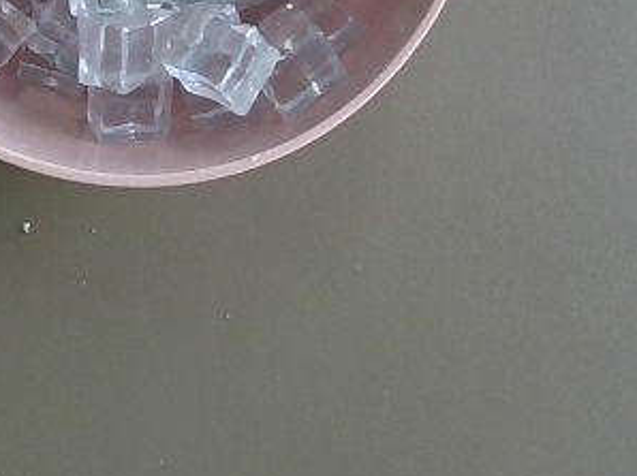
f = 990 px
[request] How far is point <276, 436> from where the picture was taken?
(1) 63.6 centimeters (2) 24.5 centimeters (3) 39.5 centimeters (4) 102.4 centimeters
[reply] 3
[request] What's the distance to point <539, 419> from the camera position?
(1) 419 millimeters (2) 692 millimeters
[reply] 1
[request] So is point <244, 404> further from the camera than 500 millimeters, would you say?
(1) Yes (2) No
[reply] 2
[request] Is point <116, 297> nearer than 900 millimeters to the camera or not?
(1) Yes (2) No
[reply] 1
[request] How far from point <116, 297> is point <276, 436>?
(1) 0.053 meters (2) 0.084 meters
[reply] 2
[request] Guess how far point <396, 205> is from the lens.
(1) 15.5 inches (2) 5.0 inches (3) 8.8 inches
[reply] 1
